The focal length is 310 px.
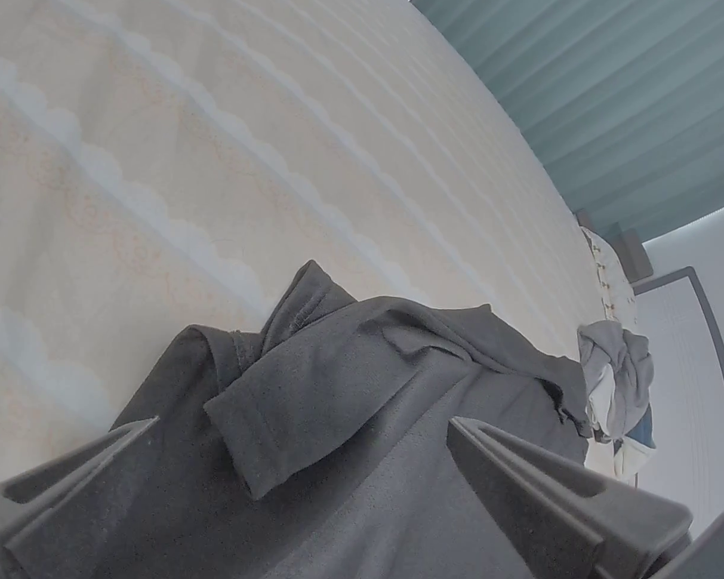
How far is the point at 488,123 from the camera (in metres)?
0.635

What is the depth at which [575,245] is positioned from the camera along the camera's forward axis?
0.917 m

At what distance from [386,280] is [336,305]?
0.172 feet

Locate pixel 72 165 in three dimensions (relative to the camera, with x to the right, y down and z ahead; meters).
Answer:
(-0.120, -0.053, 0.089)

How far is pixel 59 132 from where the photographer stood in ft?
0.281

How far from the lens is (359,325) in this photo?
6.10 inches

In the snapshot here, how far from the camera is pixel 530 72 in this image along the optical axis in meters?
1.094

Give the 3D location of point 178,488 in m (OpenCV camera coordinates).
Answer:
(-0.061, 0.072, 0.086)

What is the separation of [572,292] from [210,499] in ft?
2.456

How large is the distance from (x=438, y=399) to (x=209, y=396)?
0.136 metres

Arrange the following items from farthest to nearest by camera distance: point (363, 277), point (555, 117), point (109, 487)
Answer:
point (555, 117) > point (363, 277) > point (109, 487)

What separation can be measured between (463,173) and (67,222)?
39.2cm

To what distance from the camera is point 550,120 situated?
121.4 centimetres

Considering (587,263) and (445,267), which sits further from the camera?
(587,263)

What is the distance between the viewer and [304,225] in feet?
0.549

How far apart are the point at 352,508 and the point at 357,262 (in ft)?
0.430

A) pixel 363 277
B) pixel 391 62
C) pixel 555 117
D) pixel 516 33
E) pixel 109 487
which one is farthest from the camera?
pixel 555 117

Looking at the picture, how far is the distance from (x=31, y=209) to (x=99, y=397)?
0.079 metres

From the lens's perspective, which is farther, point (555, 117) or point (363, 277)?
point (555, 117)

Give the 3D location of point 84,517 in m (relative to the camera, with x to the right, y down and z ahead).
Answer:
(-0.058, 0.053, 0.042)

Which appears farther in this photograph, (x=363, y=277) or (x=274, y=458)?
(x=363, y=277)

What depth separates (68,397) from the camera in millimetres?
73

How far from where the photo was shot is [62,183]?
0.279 feet
